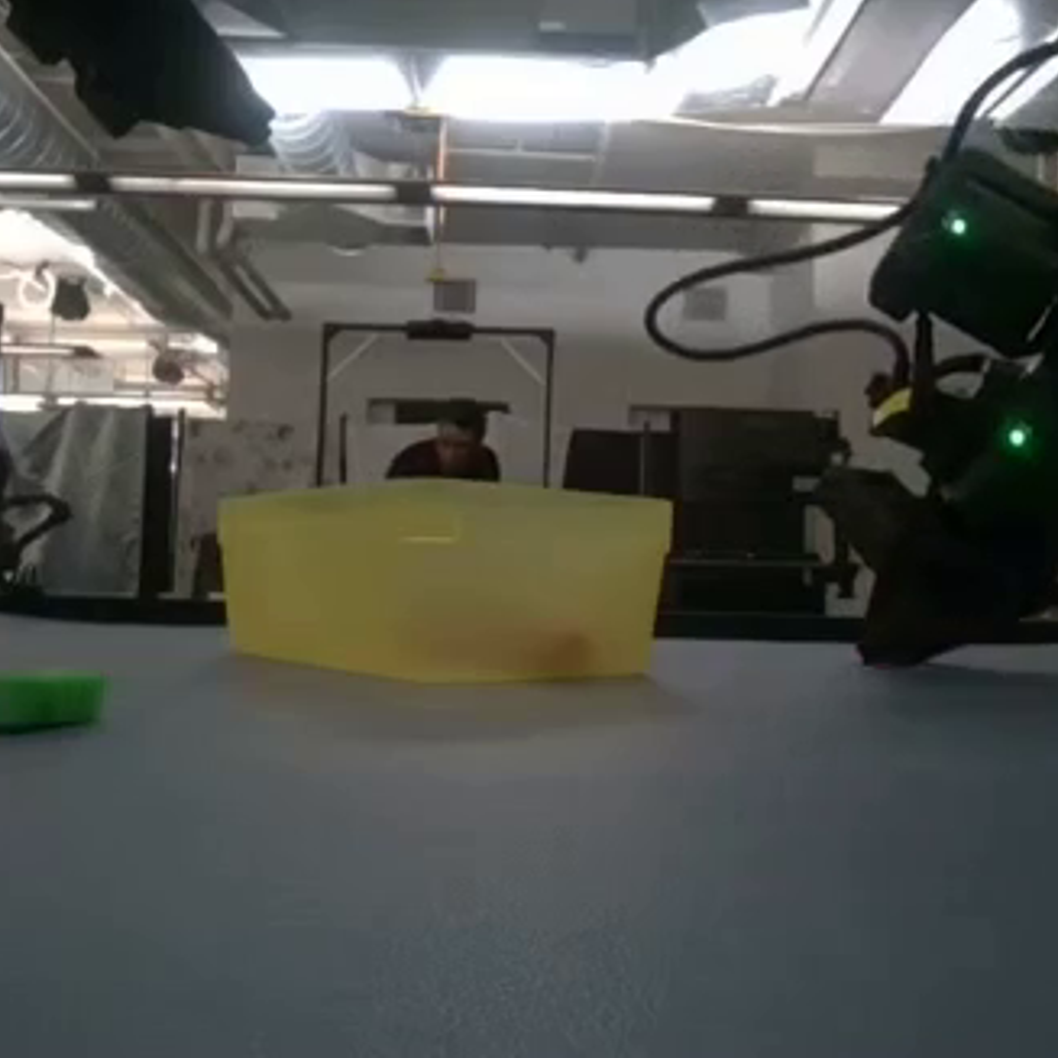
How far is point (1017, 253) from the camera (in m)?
0.42
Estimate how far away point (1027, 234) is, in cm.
42.5
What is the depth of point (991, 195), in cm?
43.7
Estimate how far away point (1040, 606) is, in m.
0.49
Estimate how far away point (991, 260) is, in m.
0.43
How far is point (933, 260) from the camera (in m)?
0.44
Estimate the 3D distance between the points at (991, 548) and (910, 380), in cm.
8.3
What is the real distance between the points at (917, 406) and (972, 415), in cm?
2.5
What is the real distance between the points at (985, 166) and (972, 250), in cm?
4.7
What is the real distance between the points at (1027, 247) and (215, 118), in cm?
32.7
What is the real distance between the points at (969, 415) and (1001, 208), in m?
0.09
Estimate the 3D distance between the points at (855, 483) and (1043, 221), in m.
0.13
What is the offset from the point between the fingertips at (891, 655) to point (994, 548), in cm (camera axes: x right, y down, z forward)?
2.3, -5.8, -6.4
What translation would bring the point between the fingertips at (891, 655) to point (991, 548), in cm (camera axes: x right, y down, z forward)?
2.1, -5.8, -6.5
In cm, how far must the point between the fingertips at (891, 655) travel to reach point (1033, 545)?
10.4
